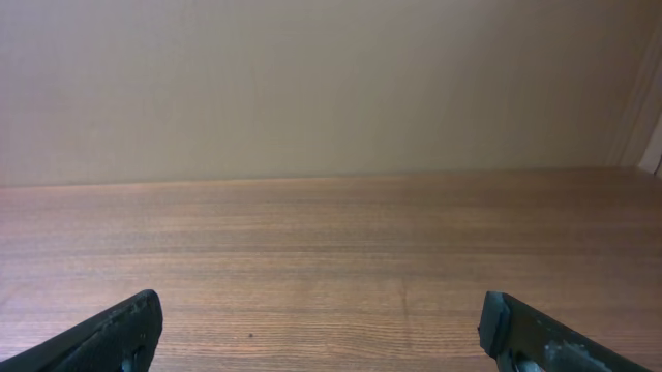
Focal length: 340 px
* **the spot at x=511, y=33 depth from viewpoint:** 0.531 meters
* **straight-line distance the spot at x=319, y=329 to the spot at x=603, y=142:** 0.622 meters
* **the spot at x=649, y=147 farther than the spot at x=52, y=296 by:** 0.222 meters
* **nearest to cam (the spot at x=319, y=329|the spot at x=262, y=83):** The spot at x=319, y=329
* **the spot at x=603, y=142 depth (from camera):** 0.603 meters
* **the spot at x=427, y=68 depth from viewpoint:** 0.558 meters
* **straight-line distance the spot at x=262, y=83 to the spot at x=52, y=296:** 0.412 meters
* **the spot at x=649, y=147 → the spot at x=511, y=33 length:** 0.342 meters
